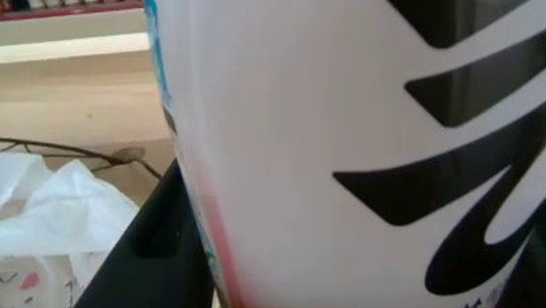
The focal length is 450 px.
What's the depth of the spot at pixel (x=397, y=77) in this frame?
4.9cm
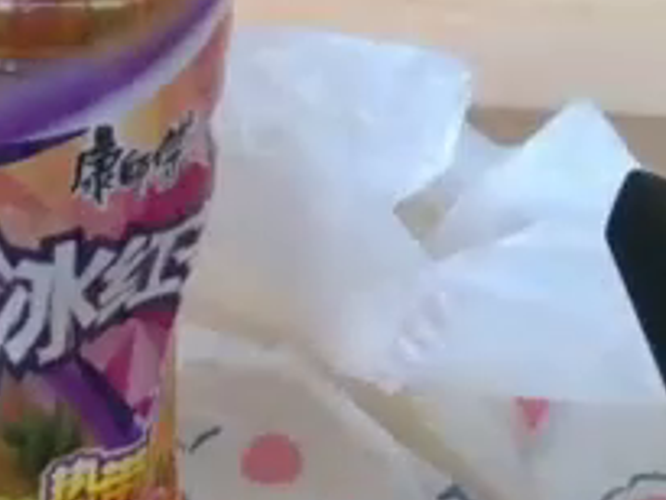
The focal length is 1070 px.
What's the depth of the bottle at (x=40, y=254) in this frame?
16.1cm
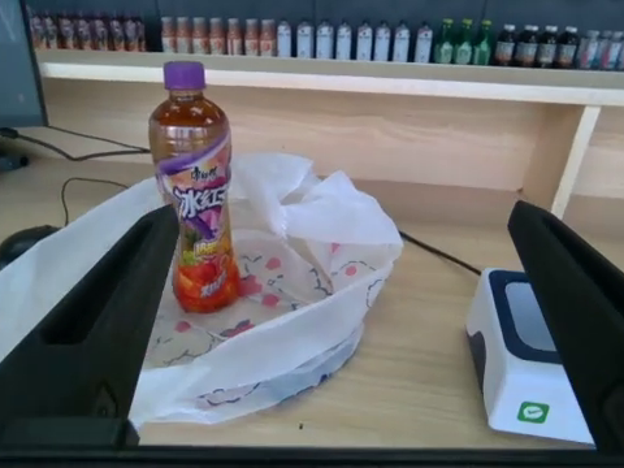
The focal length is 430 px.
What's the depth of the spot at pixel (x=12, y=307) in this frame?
29.4cm
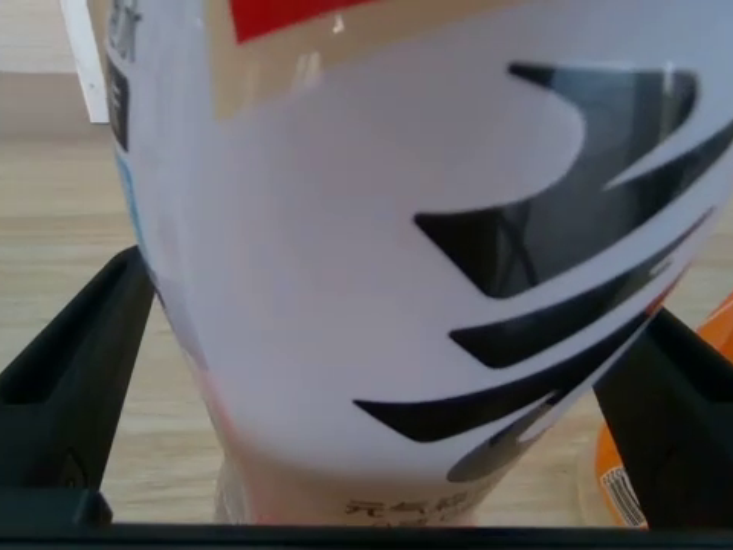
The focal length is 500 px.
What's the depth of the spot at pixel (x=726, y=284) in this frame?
28.2cm
